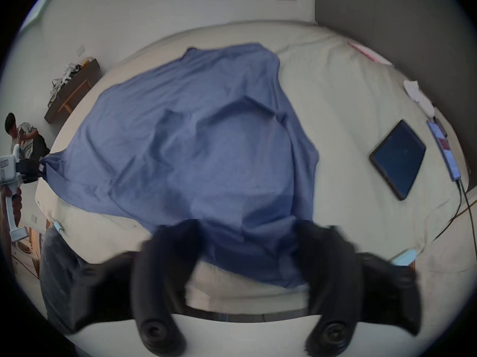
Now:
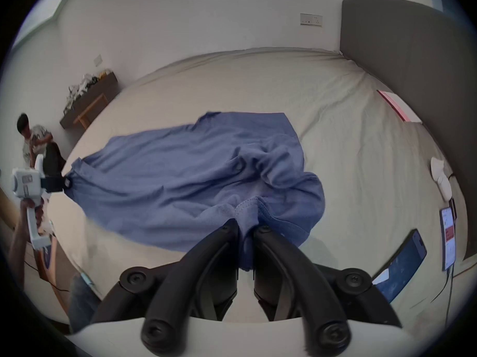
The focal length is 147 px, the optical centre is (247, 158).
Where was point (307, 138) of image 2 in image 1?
[277, 56]
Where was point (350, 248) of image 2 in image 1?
[335, 115]
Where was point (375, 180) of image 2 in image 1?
[345, 79]
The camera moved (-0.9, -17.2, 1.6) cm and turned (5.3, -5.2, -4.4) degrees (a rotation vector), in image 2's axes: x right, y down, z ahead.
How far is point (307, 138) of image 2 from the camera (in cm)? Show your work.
Match in image 1: (277, 56)
Lens distortion: too large to triangulate
Depth ≈ 30.3 cm
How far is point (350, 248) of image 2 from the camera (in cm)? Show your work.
Match in image 1: (335, 115)
Lens distortion: too large to triangulate
Depth ≈ 16.1 cm
